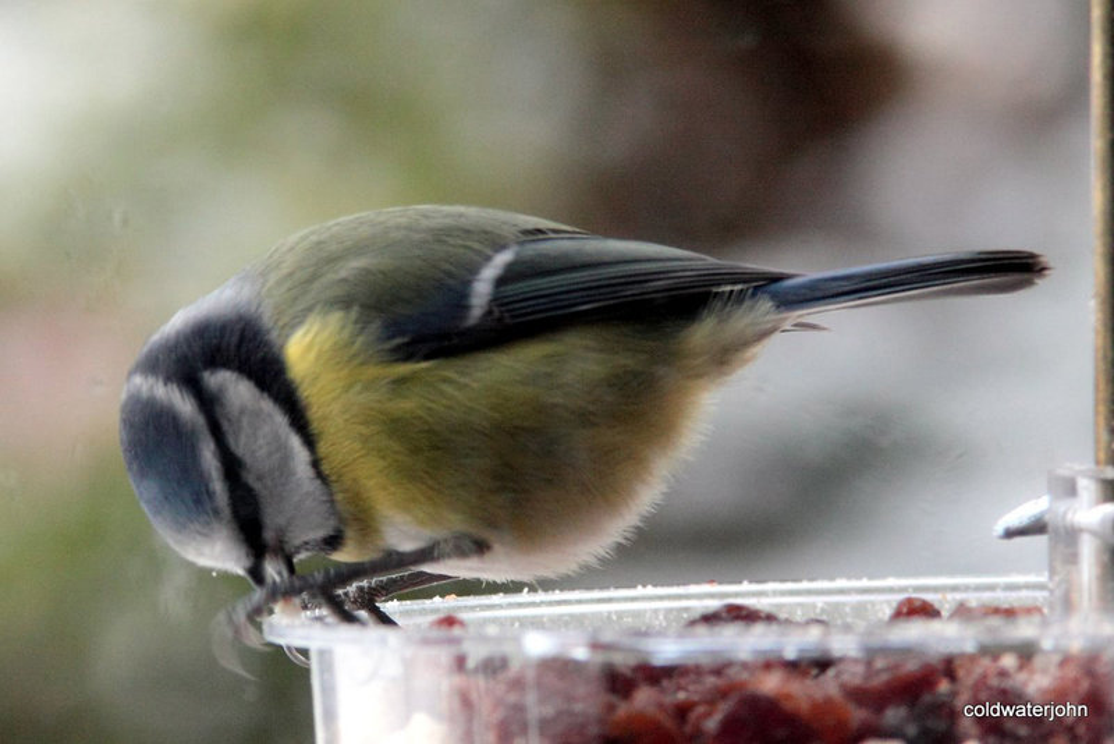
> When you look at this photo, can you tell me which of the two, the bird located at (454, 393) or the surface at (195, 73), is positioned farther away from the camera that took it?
The surface at (195, 73).
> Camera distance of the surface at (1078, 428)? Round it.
12 in.
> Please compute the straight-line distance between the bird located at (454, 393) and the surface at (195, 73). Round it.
4 in.
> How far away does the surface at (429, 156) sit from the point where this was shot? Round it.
12 in.
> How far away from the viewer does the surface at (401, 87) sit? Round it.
12 in.
